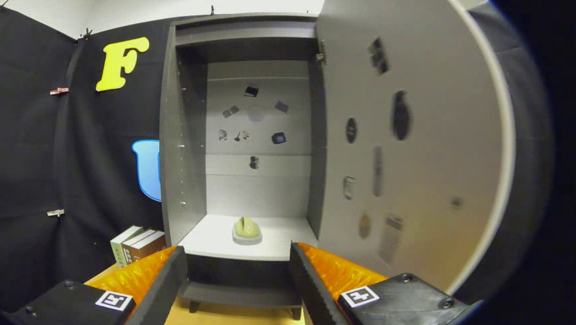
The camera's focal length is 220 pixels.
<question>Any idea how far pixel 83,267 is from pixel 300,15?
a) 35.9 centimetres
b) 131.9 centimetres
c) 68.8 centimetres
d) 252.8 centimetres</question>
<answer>b</answer>
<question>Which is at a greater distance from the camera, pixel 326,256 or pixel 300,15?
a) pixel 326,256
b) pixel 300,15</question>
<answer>b</answer>
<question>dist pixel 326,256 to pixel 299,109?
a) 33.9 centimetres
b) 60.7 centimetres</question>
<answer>b</answer>
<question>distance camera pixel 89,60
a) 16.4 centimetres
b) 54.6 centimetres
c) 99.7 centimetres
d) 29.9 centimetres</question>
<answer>b</answer>
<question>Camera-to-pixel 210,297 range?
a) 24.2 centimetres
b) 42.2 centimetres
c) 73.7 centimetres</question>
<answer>b</answer>
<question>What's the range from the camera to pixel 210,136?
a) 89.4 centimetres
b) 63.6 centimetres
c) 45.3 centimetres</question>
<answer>b</answer>
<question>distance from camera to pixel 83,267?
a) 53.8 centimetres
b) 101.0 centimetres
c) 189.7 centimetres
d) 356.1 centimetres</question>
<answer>a</answer>
